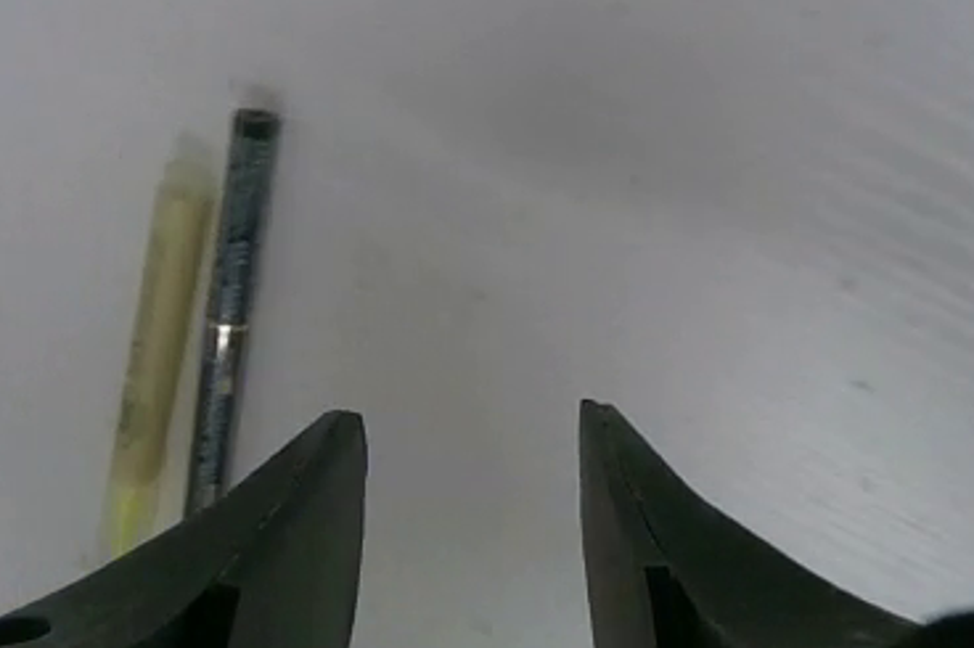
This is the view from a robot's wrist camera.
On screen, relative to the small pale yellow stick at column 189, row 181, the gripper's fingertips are lower.
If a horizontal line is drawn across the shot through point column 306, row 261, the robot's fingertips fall below it.
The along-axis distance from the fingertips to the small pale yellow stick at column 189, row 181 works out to 9 cm.
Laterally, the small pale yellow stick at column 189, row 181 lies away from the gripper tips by 7 cm to the left.
